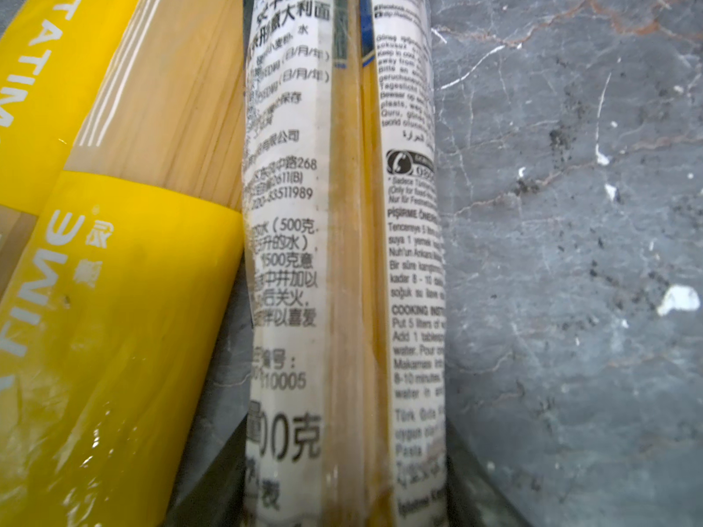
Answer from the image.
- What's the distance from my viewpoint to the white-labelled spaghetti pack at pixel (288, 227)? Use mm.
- 71mm
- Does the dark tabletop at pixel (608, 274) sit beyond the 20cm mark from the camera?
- No
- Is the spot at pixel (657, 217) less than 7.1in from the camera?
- Yes
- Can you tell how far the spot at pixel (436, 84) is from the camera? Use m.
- 0.126m
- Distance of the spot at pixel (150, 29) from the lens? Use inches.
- 4.6in
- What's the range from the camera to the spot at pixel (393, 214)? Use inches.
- 3.0in
